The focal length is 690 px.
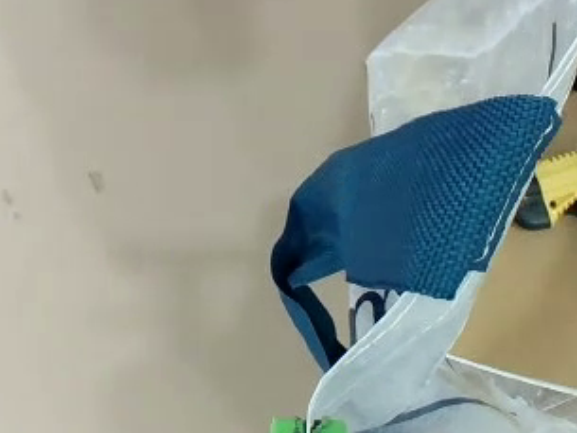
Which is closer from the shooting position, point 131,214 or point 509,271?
point 509,271

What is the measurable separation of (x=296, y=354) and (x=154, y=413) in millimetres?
92

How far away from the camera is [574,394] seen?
32.2 centimetres

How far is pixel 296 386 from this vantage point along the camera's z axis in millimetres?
386

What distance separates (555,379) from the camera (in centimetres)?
32.3

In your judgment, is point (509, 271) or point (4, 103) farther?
point (4, 103)

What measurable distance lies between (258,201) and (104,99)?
113mm

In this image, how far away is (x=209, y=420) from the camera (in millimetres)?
388

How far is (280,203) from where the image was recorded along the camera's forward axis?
39.2 cm

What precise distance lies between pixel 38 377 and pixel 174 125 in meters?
0.174

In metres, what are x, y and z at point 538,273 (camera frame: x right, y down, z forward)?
(0.128, 0.029, 0.336)

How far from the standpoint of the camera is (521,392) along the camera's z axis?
1.142 feet

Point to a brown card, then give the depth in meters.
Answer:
(553,328), 0.329 meters

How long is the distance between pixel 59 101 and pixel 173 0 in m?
0.092

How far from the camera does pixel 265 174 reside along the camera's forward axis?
15.49 inches

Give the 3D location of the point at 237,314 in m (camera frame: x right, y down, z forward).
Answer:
(-0.030, 0.056, 0.390)

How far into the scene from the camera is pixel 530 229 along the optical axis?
13.55 inches
